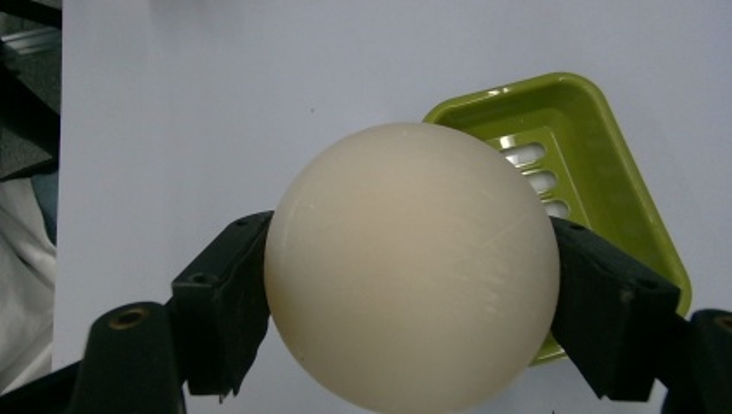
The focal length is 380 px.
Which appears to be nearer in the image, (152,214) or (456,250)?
(456,250)

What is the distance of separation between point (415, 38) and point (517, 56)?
0.065 m

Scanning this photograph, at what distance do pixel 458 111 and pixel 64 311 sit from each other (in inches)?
9.88

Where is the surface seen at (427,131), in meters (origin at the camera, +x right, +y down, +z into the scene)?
(0.013, -0.016, 0.081)

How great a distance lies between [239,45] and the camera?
10.14 inches

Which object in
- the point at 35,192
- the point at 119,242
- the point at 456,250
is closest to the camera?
the point at 456,250

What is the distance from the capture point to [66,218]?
23.5 centimetres

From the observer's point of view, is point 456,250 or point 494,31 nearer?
point 456,250

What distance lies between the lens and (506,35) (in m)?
0.237

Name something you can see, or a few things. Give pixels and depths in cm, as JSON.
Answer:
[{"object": "ball", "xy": [410, 263], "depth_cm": 7.3}, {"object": "green soap dish", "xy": [605, 185], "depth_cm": 18.4}]

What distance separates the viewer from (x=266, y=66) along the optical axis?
251 millimetres

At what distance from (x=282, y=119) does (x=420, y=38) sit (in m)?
0.104

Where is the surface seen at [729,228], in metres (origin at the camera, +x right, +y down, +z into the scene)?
(0.188, 0.011, 0.193)

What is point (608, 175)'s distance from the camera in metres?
0.181

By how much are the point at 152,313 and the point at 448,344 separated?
0.055 m

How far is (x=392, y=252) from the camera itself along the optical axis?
0.243ft

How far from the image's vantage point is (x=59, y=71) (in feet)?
3.346

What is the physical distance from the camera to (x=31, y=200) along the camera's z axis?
358 mm
